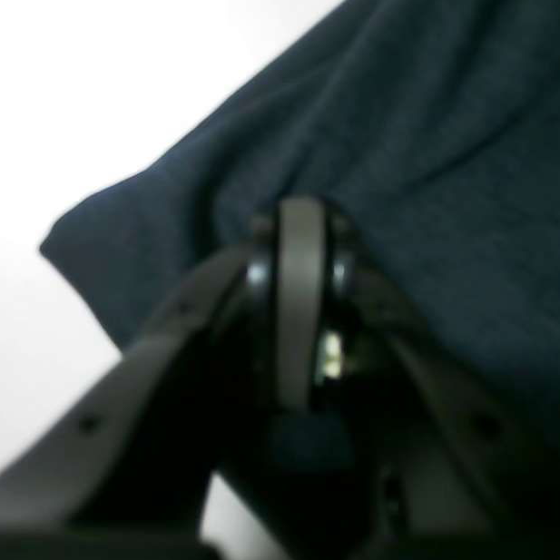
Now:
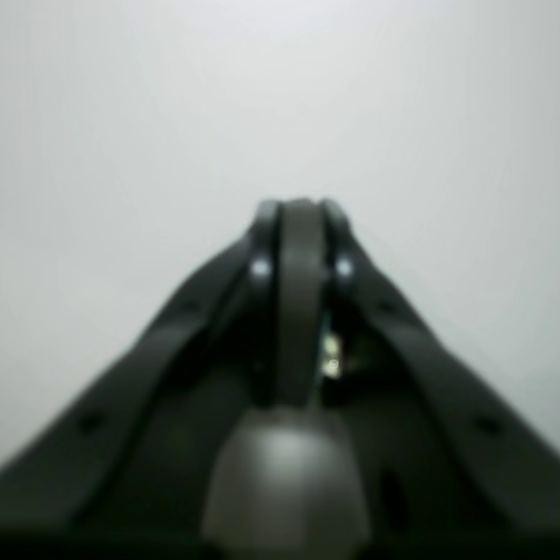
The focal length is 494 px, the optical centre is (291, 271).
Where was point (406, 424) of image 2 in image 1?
on the gripper
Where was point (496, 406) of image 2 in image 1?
on the gripper
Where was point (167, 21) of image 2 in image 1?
out of view
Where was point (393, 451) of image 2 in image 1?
on the gripper
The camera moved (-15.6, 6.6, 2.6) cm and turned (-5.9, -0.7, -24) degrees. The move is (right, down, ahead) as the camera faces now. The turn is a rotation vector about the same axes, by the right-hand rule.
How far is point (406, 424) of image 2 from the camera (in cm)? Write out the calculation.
In image 1: it moves with the camera, so can't triangulate
Depth ≈ 7.1 cm
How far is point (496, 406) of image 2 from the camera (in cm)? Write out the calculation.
In image 1: it moves with the camera, so can't triangulate
Depth ≈ 6.7 cm
